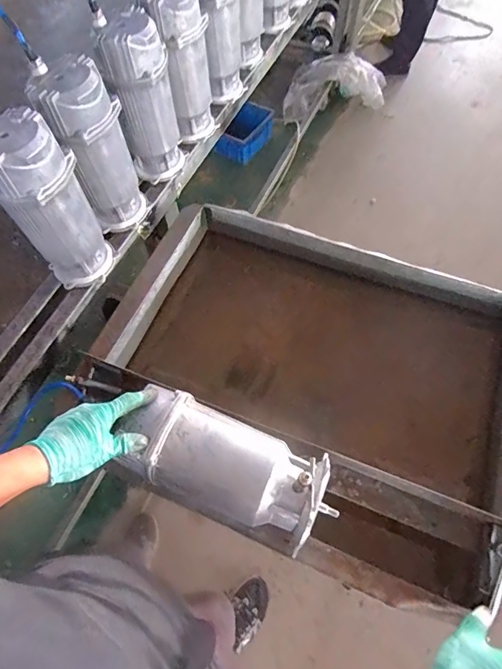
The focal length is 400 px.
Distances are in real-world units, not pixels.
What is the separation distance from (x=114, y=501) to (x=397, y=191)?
1.978 meters

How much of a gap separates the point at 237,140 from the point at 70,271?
5.025 ft

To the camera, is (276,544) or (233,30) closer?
(276,544)

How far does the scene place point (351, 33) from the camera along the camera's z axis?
2193 mm

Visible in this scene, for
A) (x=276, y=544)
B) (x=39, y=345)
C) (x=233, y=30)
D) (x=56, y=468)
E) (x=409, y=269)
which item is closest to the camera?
(x=56, y=468)

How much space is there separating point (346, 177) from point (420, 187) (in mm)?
385

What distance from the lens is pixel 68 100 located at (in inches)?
24.64

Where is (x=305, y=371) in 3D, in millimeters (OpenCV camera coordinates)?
(139, 95, 1020)

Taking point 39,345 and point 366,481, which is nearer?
point 366,481

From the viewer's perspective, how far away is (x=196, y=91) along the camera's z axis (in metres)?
0.908

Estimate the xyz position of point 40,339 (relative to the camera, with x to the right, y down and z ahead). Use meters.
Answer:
(-0.403, 0.010, 0.748)

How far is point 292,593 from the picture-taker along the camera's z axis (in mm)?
1354

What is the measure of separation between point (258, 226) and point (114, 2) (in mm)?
652

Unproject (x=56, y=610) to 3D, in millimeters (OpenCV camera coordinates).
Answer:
(-164, 232, 328)

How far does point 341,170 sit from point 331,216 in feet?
1.116

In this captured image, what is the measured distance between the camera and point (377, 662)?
111.4 cm

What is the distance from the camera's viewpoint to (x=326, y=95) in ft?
7.165

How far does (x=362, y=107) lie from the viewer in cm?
245.8

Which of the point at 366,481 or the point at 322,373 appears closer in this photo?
the point at 366,481

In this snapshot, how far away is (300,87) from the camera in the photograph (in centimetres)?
229.0

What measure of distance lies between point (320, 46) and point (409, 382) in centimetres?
235.6

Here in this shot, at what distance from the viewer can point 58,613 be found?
0.326 metres

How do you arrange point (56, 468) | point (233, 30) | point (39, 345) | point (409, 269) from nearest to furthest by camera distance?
point (56, 468) → point (39, 345) → point (409, 269) → point (233, 30)
